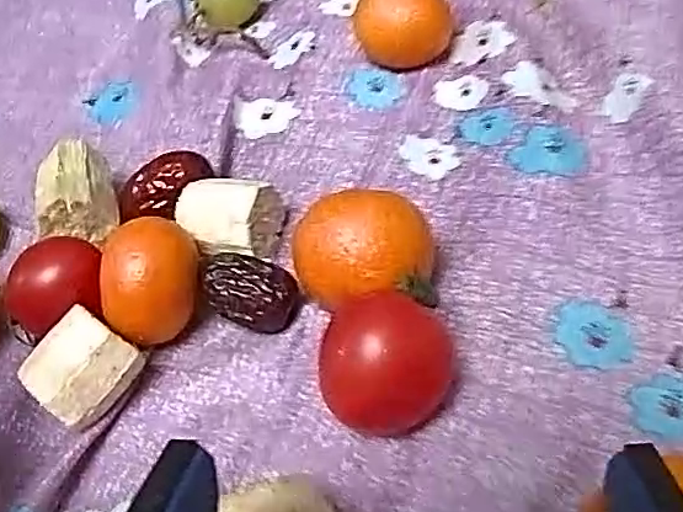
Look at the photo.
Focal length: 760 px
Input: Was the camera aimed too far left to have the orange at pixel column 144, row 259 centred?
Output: no
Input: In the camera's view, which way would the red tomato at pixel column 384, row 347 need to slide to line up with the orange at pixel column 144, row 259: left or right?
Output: left
